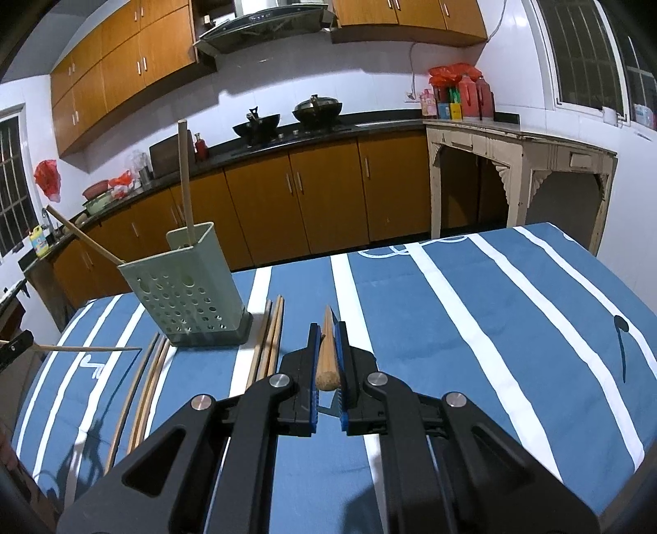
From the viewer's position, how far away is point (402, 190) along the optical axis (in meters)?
1.43

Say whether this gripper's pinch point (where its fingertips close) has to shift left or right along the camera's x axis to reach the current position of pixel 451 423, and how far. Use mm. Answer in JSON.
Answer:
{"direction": "right", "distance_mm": 34}

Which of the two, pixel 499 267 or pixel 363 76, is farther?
pixel 363 76

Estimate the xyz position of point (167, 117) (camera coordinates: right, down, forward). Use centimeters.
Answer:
(-130.7, -121.1, 148.6)

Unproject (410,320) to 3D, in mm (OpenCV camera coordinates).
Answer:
(99, 65, 290)

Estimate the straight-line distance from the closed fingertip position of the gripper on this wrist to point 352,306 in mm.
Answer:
204

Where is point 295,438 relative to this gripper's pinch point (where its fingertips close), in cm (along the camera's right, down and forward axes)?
(-3.1, 11.8, 5.9)

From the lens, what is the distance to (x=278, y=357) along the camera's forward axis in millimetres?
273

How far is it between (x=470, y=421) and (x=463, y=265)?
0.35 meters

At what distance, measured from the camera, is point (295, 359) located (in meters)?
0.09

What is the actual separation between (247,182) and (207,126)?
82.1 centimetres

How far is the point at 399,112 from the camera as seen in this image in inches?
64.59

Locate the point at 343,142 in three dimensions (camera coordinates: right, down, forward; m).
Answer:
(0.081, -0.675, 1.261)

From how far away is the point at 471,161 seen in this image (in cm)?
132.8

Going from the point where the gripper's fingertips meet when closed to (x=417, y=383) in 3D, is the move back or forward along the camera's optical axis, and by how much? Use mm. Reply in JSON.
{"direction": "forward", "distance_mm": 87}

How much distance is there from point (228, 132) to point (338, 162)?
0.99 metres

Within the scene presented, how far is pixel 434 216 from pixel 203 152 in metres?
1.72

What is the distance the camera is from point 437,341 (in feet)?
0.83

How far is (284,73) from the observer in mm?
1444

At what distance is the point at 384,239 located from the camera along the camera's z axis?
1.61 m

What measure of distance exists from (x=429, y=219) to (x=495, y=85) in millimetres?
1247

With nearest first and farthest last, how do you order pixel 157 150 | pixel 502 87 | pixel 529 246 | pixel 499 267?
pixel 499 267 < pixel 529 246 < pixel 502 87 < pixel 157 150

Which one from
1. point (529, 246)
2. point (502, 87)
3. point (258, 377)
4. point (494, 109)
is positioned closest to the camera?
point (258, 377)

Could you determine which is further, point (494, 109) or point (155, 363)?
point (494, 109)

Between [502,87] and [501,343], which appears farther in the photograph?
[502,87]

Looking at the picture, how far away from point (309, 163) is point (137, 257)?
1.42 meters

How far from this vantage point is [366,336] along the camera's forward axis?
282 millimetres
